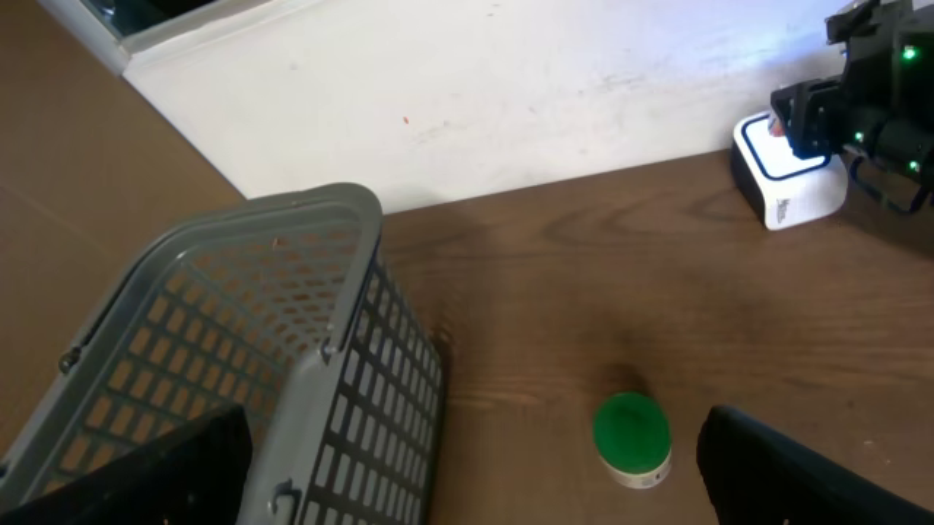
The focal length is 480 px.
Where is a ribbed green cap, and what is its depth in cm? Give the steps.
Location: (631, 423)
Edge pixels: (632, 393), (632, 473)
Size in pixels = 473 - 393 = 80 px
True size ≈ 6.8 cm
Distance = focal length · true size / size in pixels = 480 · 6.8 / 80 = 40.8 cm
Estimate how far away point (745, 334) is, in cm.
50.6
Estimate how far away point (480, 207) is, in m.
0.760
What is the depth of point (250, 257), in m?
0.512
